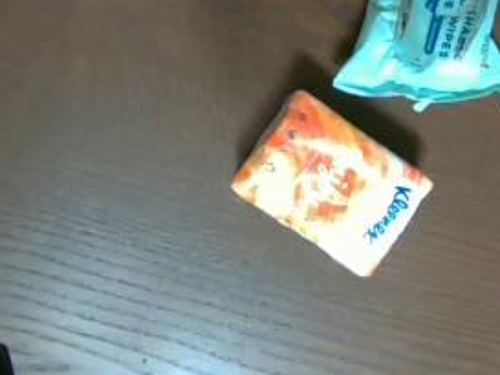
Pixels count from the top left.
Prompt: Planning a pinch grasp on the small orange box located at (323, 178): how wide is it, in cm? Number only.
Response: 5.1

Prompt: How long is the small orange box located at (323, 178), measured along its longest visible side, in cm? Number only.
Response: 7.3

